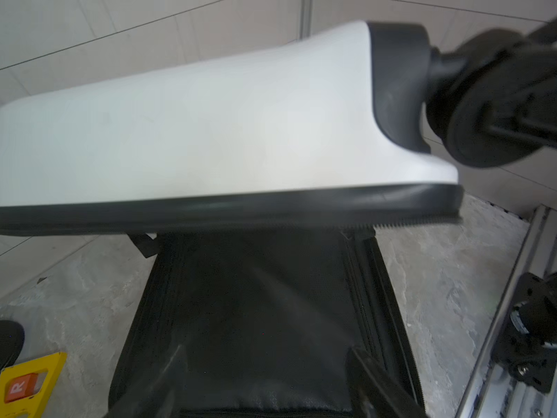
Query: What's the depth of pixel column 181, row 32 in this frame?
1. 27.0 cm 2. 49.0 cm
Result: 2
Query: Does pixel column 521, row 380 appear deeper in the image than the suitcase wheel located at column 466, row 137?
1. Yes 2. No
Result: 1
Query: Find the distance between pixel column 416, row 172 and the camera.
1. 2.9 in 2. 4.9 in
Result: 2
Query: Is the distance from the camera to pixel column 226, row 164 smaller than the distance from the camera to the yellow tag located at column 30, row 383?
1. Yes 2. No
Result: 1
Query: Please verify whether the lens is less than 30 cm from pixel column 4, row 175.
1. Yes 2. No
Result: 1
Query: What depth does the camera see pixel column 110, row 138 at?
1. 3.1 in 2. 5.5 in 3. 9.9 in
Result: 2
